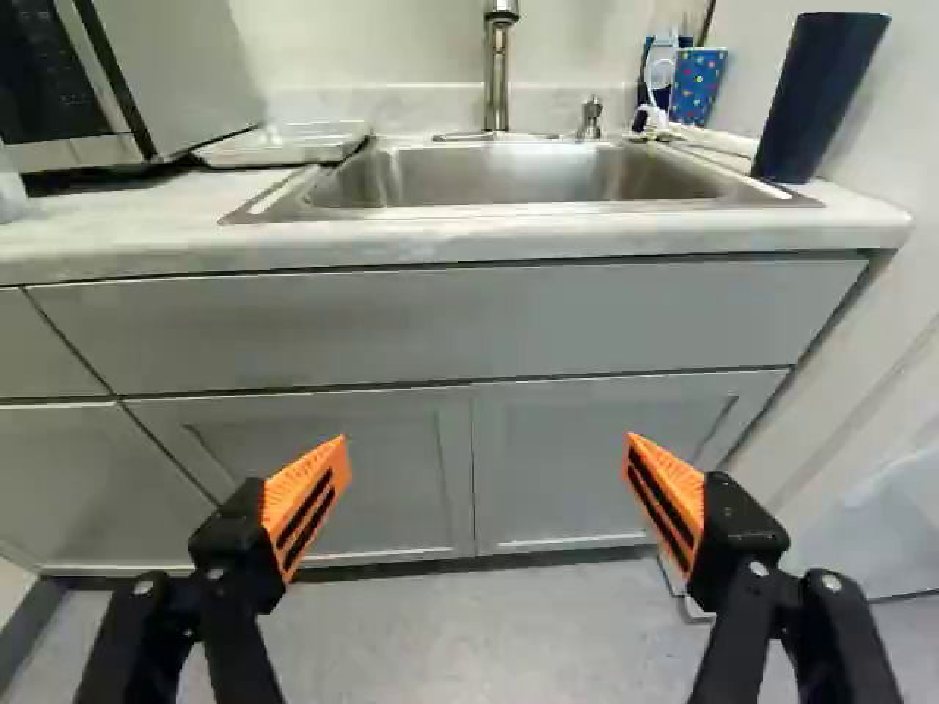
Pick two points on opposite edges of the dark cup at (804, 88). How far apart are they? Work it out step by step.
Physical size: about 7.9 cm
Edges: (781, 77), (845, 108)
Apparent size = sqrt((845 - 781)^2 + (108 - 77)^2) = 71 px
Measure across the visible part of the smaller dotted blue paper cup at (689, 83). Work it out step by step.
Physical size: about 8.0 cm
Edges: (673, 81), (717, 88)
Apparent size = sqrt((717 - 673)^2 + (88 - 81)^2) = 45 px
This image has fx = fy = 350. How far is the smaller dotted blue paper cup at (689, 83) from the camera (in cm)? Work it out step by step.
Distance = focal length * physical size / apparent size = 350 * 8.0 / 45 = 62.2 cm
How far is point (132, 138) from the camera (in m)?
0.43
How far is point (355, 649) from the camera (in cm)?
77.1
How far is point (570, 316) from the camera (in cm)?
40.5
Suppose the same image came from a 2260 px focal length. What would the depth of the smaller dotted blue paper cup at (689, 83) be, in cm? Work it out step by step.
Distance = focal length * physical size / apparent size = 2260 * 8.0 / 45 = 401.8 cm
